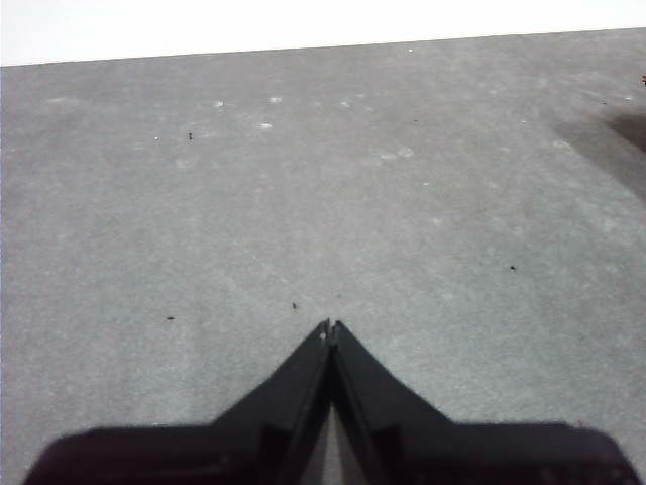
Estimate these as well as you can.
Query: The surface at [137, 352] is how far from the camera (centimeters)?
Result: About 25 centimeters.
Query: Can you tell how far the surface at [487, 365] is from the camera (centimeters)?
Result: About 24 centimeters.
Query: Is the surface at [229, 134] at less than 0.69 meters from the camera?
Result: Yes.
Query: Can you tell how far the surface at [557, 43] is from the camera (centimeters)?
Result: About 72 centimeters.
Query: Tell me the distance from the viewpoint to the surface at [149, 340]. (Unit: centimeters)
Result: About 26 centimeters.
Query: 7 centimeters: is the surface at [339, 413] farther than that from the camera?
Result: Yes.
